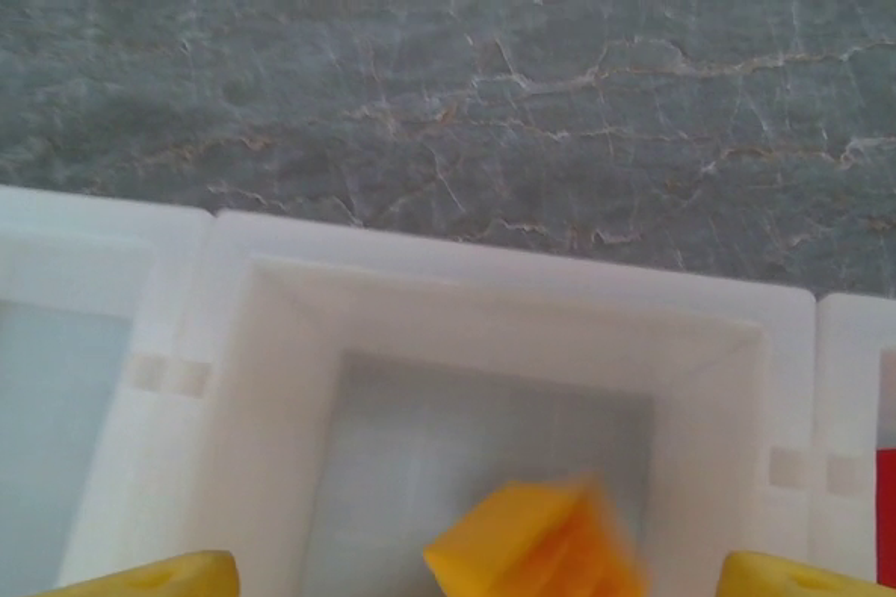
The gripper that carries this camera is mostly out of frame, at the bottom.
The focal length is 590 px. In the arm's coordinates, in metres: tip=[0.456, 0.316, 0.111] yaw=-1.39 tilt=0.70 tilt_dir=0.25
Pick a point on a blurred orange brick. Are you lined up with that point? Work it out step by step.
Blurred orange brick: at (540, 582)
Going straight down, the gripper lands at: (490, 559)
Gap right in the picture ≈ 0.011 m
Gap up in the picture ≈ -0.005 m
Picture right, in the arm's axes = (cos(yaw), sin(yaw)) = (cos(-1.39), sin(-1.39)) = (0.180, -0.984)
Picture up, in the arm's axes = (-sin(yaw), cos(yaw)) = (0.984, 0.180)
Move = gap right × picture right + gap up × picture up = 0.011 × (0.180, -0.984) + (-0.005) × (0.984, 0.180) = (-0.003, -0.012) m
New position = tip + move = (0.456, 0.316) + (-0.003, -0.012) = (0.453, 0.304) m
Length of the move = √((-0.003)² + (-0.012)²) = 0.012 m
Lined up (within 0.02 m)? 0.012 < 0.02, so yes
